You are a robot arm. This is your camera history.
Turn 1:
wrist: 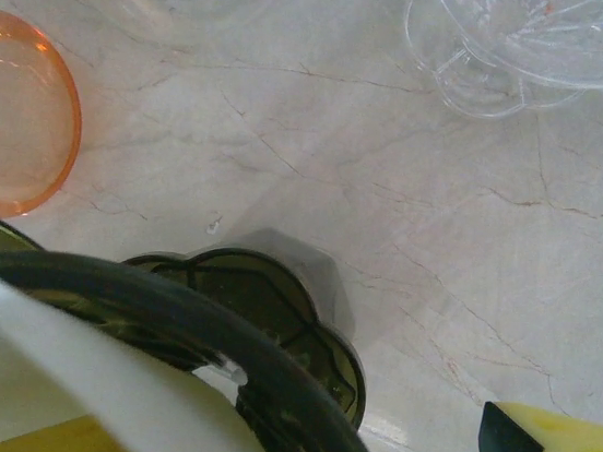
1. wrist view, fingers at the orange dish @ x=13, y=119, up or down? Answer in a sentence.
The answer is up.
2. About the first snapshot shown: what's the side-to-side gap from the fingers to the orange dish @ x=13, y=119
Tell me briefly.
For the orange dish @ x=13, y=119: 6.5 inches left.
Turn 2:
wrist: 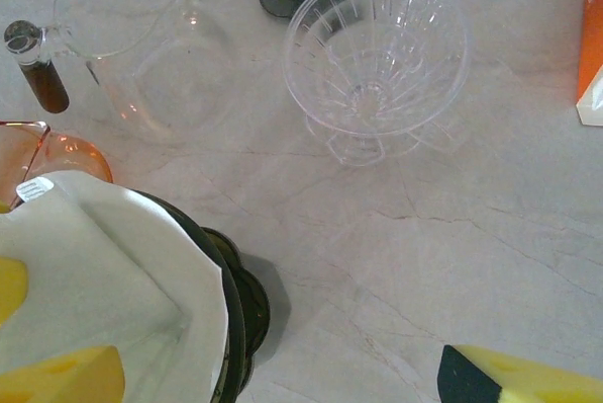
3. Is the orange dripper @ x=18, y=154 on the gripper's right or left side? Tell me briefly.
Confirmed: left.
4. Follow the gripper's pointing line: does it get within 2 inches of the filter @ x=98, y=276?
Nope.
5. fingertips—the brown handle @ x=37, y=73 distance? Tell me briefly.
About 10.9 inches from the brown handle @ x=37, y=73.
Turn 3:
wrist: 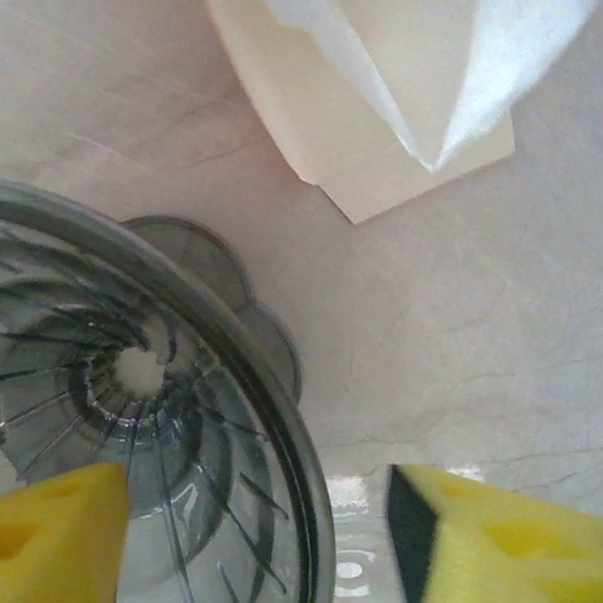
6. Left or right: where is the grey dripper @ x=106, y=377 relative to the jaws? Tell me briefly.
Looks like left.
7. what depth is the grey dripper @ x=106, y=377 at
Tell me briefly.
Close to 5.9 inches.
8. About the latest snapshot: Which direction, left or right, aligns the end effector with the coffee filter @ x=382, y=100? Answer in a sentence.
I'd say right.
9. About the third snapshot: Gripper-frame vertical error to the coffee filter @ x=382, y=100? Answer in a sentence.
The coffee filter @ x=382, y=100 is 2.5 inches up.
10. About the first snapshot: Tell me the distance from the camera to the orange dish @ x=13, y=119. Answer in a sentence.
It's 9.1 inches away.
